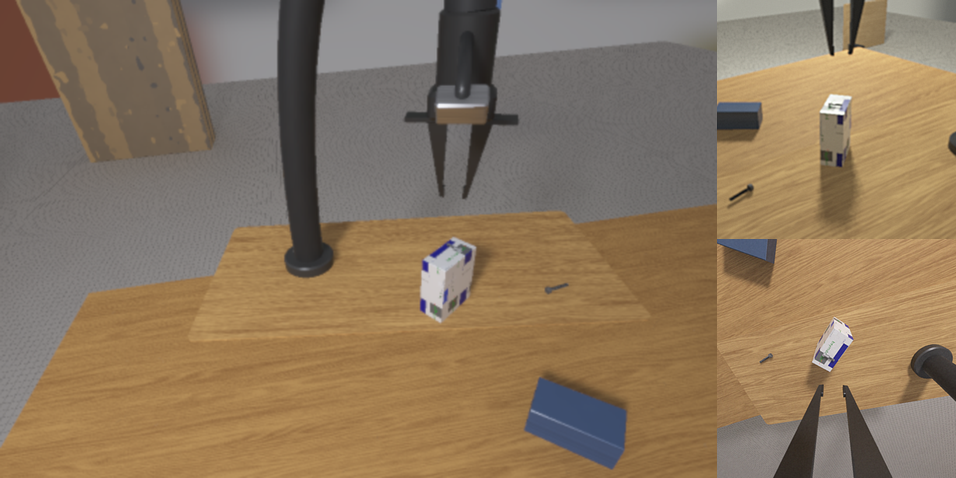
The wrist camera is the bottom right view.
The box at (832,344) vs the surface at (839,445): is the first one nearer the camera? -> yes
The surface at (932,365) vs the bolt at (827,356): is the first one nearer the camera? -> no
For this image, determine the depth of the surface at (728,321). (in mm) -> approximately 323 millimeters
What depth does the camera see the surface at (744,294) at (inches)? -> approximately 11.8 inches
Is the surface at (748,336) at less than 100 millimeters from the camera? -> no
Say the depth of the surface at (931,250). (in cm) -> approximately 27.6 centimeters
